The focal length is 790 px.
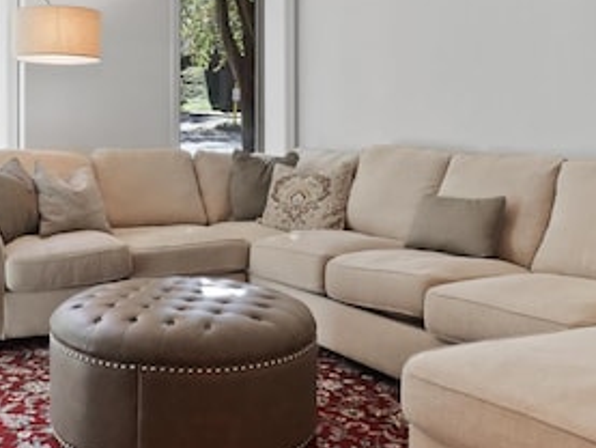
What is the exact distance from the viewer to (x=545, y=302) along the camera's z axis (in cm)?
273

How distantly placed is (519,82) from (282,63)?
6.03 feet

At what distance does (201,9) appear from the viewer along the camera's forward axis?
17.3 ft

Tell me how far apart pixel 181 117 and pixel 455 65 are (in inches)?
71.7

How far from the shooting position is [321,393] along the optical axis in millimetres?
3137

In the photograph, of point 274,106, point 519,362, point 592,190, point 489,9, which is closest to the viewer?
point 519,362

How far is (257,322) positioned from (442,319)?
79cm

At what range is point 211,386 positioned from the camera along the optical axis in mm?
2218

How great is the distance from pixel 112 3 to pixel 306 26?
133 cm

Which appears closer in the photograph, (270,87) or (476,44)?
(476,44)

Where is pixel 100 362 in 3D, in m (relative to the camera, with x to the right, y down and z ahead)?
(-0.57, 0.40, 2.26)

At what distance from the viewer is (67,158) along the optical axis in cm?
416

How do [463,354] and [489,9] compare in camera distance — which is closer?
[463,354]

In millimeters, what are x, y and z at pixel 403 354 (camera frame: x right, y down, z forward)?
(375, 478, 3165)

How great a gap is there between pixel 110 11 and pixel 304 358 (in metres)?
2.95

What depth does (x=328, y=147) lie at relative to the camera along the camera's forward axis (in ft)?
16.8

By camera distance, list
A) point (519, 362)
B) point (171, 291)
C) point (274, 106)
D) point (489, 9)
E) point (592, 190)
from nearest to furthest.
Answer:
1. point (519, 362)
2. point (171, 291)
3. point (592, 190)
4. point (489, 9)
5. point (274, 106)

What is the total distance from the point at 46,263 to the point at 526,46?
2.41 m

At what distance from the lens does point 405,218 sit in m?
3.93

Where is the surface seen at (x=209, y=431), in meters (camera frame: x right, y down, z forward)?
(-0.25, 0.57, 2.24)

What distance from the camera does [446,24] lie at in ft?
13.9

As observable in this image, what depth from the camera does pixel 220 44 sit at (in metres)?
5.39

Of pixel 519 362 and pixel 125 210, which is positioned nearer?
pixel 519 362
